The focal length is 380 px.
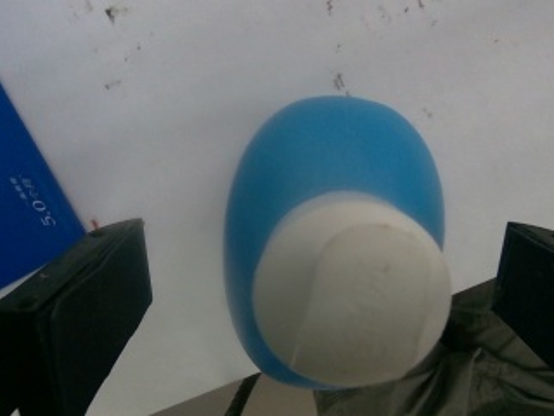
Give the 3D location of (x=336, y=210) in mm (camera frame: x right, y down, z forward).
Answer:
(9, 0, 60)

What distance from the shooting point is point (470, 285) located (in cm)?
25.8

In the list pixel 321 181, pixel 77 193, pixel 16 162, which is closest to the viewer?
pixel 321 181

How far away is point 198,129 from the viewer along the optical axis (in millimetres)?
241

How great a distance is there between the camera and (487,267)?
25.5 cm

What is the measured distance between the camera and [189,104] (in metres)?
0.24

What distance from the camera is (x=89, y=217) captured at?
255 mm

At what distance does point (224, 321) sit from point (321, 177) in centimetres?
21.8

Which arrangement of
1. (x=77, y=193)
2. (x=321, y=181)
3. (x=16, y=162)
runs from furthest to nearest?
1. (x=77, y=193)
2. (x=16, y=162)
3. (x=321, y=181)

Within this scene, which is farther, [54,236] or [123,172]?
[123,172]

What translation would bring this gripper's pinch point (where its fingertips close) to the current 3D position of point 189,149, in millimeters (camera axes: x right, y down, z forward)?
(-68, -45, 131)

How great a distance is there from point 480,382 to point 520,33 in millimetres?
335

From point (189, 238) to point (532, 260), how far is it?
21.0 centimetres

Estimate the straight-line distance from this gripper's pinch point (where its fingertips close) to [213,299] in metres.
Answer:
0.17

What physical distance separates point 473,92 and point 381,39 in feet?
0.22

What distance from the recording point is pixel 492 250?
252 millimetres

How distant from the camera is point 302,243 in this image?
59mm

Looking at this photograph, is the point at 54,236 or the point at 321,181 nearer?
the point at 321,181

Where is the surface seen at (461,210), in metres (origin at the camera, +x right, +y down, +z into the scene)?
(0.122, 0.002, 0.247)

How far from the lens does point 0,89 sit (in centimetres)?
23.5

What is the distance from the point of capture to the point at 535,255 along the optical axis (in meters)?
0.08

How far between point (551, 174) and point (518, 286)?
7.92 inches

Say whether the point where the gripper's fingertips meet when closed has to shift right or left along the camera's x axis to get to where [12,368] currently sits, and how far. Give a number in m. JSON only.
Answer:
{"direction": "left", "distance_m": 0.053}

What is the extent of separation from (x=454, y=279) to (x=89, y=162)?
0.26 meters

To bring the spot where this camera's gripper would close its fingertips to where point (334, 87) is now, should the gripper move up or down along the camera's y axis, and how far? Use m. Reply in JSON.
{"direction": "up", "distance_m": 0.083}

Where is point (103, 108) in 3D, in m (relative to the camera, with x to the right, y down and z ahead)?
(-0.111, -0.063, 0.240)

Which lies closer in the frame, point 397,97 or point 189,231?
point 397,97
